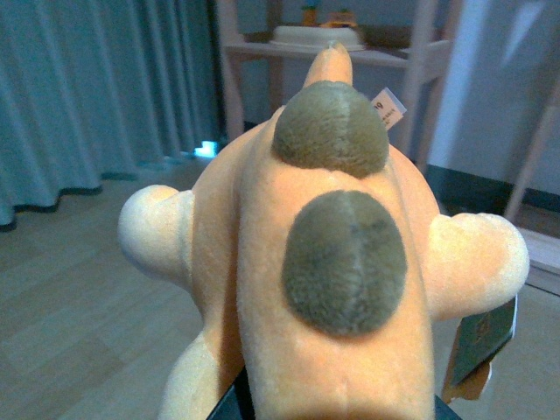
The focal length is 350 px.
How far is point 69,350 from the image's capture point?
2.316 ft

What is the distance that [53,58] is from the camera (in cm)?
106.2

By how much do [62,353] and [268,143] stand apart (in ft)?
2.689

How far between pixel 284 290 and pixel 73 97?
1.348 metres

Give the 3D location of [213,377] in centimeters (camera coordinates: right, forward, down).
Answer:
(-2.0, 10.6, 5.0)

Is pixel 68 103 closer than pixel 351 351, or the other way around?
pixel 351 351

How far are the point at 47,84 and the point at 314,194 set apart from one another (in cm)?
134.5

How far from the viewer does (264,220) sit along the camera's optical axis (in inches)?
2.67

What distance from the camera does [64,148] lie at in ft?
3.979

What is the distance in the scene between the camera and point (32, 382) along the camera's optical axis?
64.7 cm

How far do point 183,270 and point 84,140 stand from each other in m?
1.278

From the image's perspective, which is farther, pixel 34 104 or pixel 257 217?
pixel 34 104

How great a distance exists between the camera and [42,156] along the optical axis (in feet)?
3.806

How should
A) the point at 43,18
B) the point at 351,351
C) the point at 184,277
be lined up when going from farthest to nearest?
1. the point at 43,18
2. the point at 184,277
3. the point at 351,351

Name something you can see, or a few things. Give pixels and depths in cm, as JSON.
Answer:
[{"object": "plush toy", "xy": [337, 263], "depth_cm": 5.8}]

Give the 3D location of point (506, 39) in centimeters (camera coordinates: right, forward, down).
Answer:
(75.0, 114.4, -57.8)

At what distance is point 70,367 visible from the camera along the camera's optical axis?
0.676 meters

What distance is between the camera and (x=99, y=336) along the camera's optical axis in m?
0.734
